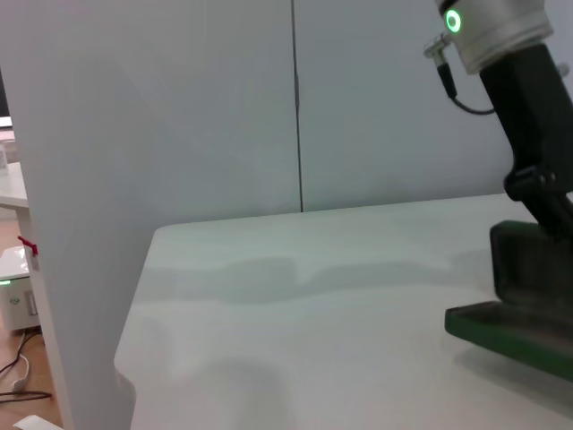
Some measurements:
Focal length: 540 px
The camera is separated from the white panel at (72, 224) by 31 in.
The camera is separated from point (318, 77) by 31 in.
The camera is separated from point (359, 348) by 19 in.
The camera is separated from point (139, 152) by 30 in.
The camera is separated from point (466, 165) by 35 in.
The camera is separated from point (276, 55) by 30 in.
